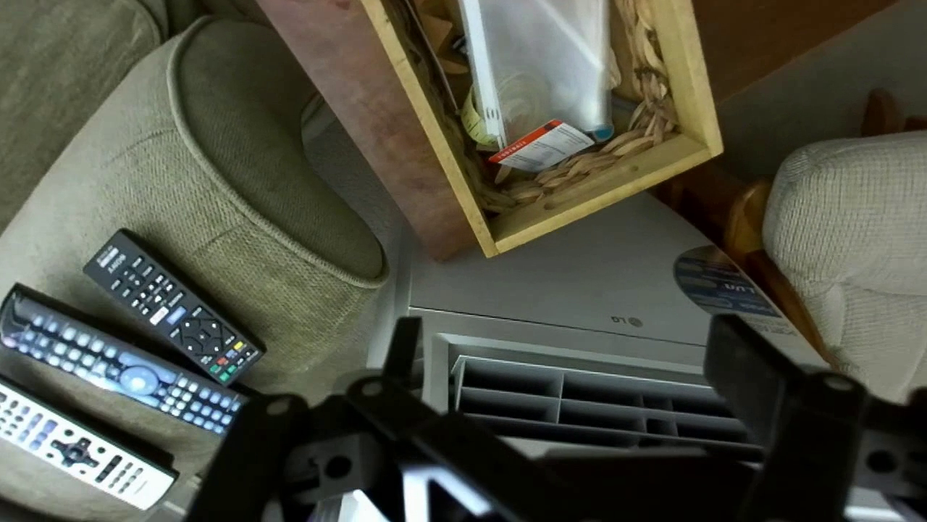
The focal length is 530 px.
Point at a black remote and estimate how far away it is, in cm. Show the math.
Position in the image: (127, 267)
Edges: (102, 247), (248, 368)
Size in the image = sqrt((248 - 102)^2 + (368 - 247)^2) = 190 px
Real size ≈ 12.6 cm
Depth = focal length * real size / size in the image = 530 * 12.6 / 190 = 35.1 cm
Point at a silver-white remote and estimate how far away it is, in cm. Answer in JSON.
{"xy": [98, 461], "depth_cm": 43.9}
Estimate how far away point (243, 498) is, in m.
0.08
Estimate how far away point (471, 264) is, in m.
0.56
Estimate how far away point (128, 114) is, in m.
0.43
